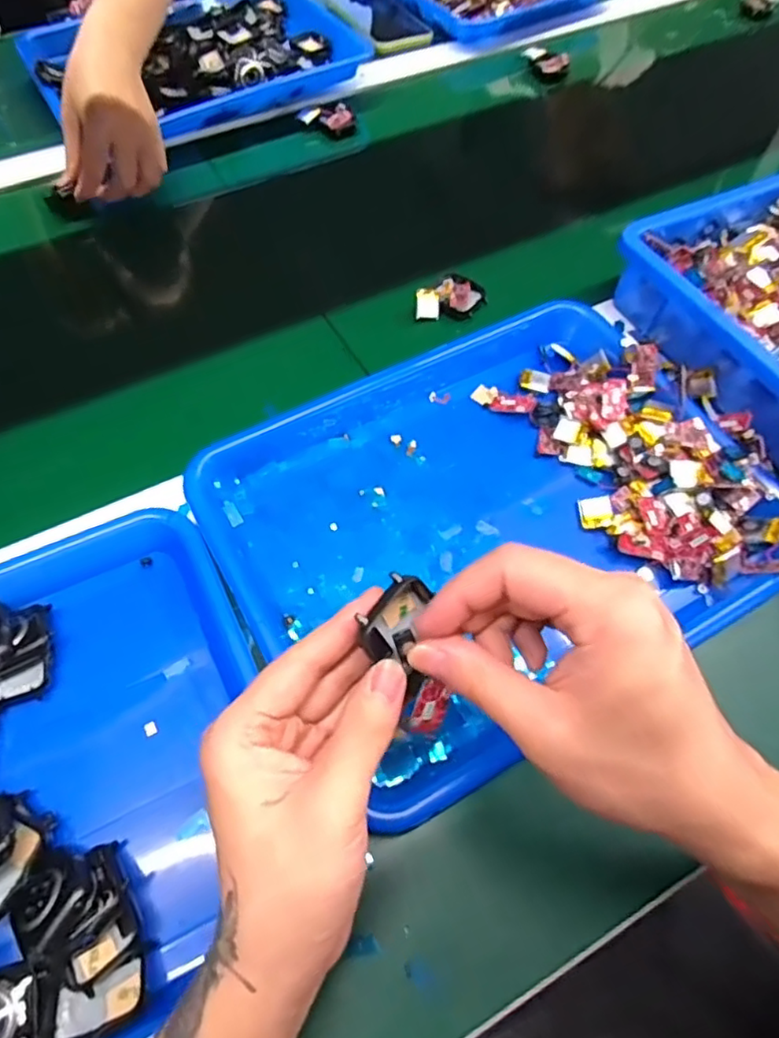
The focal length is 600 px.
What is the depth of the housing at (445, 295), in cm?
49.9
